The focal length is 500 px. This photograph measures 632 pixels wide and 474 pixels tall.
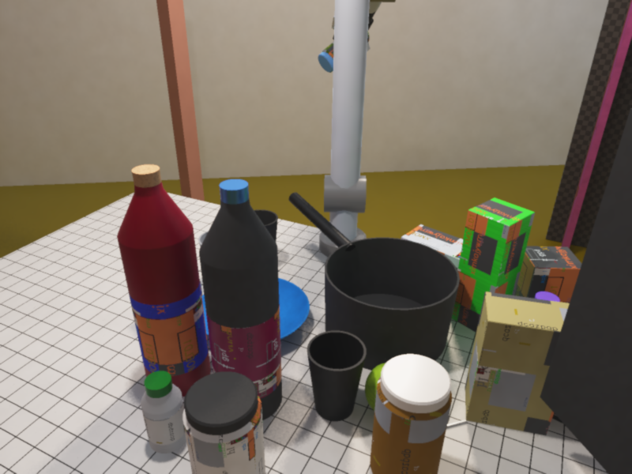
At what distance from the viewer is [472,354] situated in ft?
2.15

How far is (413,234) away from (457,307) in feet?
0.58

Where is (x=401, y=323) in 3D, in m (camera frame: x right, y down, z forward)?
(0.116, 0.117, 0.669)

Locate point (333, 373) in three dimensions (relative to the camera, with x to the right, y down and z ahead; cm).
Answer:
(2.1, 16.0, 58.4)

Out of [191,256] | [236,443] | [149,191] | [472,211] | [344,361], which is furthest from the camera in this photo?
[472,211]

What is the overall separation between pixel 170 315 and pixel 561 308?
1.535 ft

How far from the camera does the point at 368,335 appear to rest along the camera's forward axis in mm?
690

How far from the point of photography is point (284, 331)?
780mm

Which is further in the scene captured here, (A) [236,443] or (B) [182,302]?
(B) [182,302]

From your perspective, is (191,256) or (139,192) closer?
(139,192)

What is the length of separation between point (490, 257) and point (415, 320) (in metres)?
0.16

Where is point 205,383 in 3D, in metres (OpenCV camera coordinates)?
(-0.113, 0.151, 0.510)

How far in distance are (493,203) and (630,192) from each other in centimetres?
33.2

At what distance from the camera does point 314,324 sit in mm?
810

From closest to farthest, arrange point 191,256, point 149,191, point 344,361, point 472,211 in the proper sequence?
1. point 149,191
2. point 191,256
3. point 344,361
4. point 472,211

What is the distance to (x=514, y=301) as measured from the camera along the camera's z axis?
59.7cm

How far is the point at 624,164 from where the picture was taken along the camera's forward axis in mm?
424

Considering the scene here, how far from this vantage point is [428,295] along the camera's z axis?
834 millimetres

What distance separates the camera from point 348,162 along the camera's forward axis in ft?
2.97

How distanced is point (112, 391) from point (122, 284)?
26.7cm

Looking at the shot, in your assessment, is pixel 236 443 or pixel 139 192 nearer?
pixel 236 443

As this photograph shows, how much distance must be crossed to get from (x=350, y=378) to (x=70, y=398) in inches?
15.01

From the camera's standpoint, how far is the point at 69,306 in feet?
2.78
